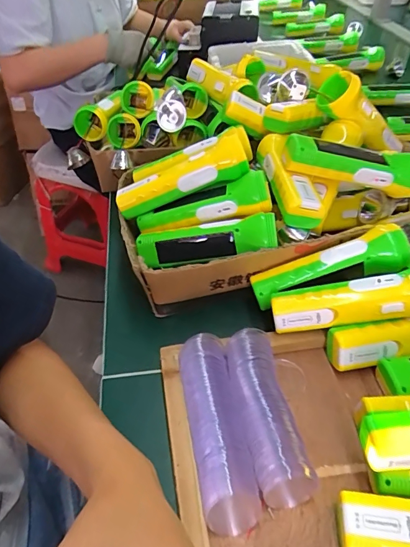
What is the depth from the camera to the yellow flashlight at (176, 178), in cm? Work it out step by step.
Edges: (117, 205), (249, 146)
Actual span across the line of sight ≈ 17.7 cm
Span in pixels = √((249 − 117)² + (205 − 146)²) = 145 px
Focal length ≈ 380 px
Depth = focal length × actual span ÷ span in pixels = 380 × 17.7 ÷ 145 = 46.4 cm
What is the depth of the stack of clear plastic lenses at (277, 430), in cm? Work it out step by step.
Edges: (236, 333), (296, 506)
Actual span across the line of sight ≈ 16.7 cm
Span in pixels = √((296 − 236)² + (506 − 333)²) = 183 px
Depth = focal length × actual span ÷ span in pixels = 380 × 16.7 ÷ 183 = 34.7 cm
